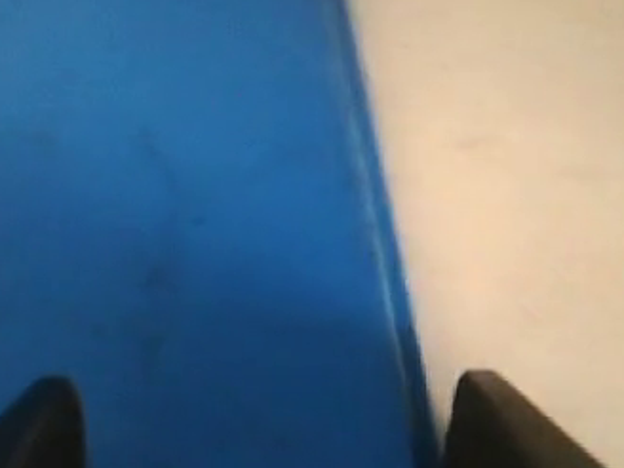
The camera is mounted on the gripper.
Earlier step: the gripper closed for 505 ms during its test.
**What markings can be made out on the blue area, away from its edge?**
It has a few faint, darker smudges or spots.

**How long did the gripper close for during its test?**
The gripper closed for 505 ms.

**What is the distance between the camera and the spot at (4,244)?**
around 147 mm

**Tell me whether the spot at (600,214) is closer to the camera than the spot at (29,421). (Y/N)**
N

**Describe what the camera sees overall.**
The view is blurry and close up, with a large blue surface filling the left and middle and a pale beige surface on the right. The blue area ends in a raised-looking edge or seam that runs down the photo at a slant. Dark gripper fingers show at the bottom corners.

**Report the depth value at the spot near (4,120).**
around 152 mm

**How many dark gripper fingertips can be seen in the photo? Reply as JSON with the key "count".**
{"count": 2}

